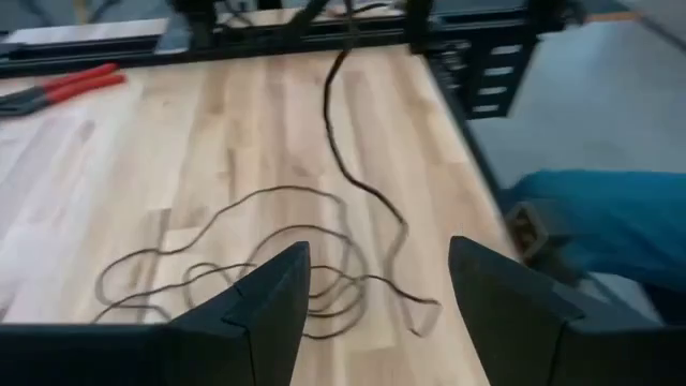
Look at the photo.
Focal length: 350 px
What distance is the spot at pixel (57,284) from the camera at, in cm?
Its depth is about 34.8 cm.
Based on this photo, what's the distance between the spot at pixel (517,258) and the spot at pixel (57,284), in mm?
Estimated: 467 mm.
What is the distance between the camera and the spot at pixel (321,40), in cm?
Approximately 61.9 cm.
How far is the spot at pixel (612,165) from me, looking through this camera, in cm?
The spot at pixel (612,165) sits about 146.6 cm away.
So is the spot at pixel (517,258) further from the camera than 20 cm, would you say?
Yes
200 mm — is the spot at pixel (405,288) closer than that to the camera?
No
